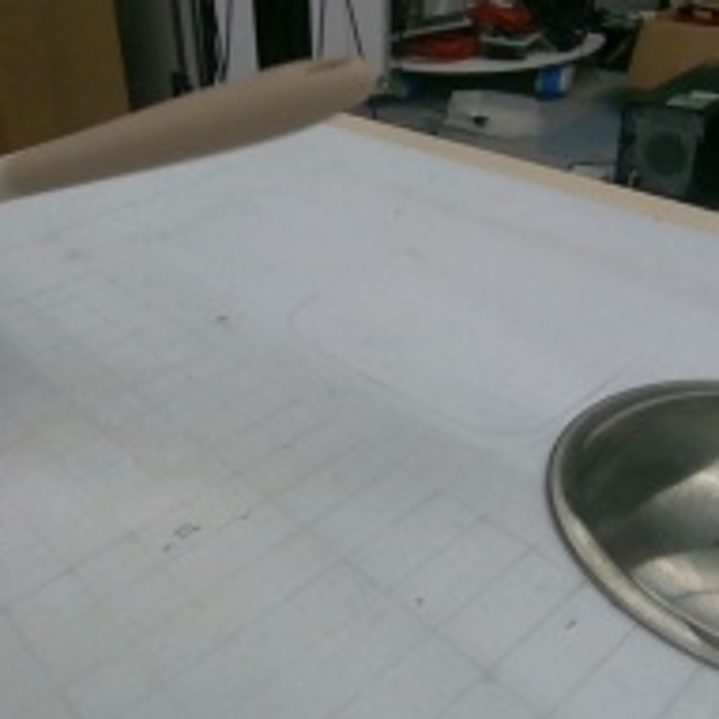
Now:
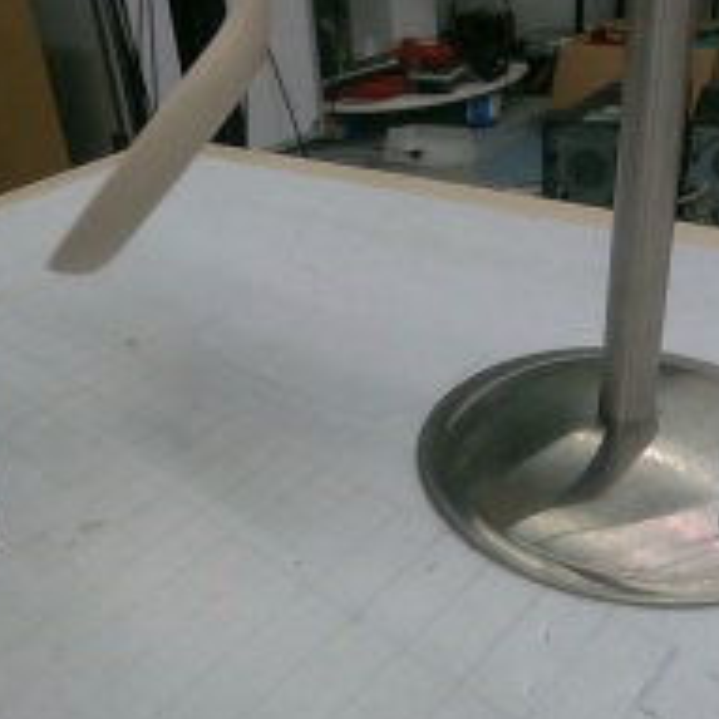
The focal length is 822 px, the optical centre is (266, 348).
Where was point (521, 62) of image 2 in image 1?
[598, 33]
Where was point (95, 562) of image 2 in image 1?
[194, 573]
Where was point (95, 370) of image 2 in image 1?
[185, 347]
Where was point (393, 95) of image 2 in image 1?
[462, 58]
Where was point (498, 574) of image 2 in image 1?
[647, 642]
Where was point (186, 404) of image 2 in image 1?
[285, 398]
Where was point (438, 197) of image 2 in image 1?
[549, 187]
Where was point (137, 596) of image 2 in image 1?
[242, 619]
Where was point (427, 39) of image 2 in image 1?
[502, 1]
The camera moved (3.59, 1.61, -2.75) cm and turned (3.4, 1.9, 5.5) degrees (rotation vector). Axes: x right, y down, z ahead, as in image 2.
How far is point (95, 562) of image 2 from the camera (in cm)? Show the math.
In image 1: (194, 573)
Lens distortion: small
With the camera's turn undone = (194, 573) rotated by (-3.4, -1.9, -5.5) degrees = (190, 634)
Shift in x = 190 - 95 = 95 px
Pixels from centre = 190 - 266 = -76 px
Depth = (focal length * move right - pixels from centre * move ahead) / shift = (822 * 3.59 - (-76) * (-2.75)) / 95 = (2950.98 - 209) / 95 = 2741.98 / 95 = 28.9 cm
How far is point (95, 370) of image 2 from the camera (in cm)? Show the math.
In image 1: (185, 347)
Lens distortion: small
With the camera's turn undone = (185, 347) rotated by (-3.4, -1.9, -5.5) degrees = (160, 405)
Shift in x = 160 - 95 = 65 px
Pixels from centre = 160 - 266 = -106 px
Depth = (focal length * move right - pixels from centre * move ahead) / shift = (822 * 3.59 - (-106) * (-2.75)) / 65 = (2950.98 - 291.5) / 65 = 2659.48 / 65 = 40.9 cm
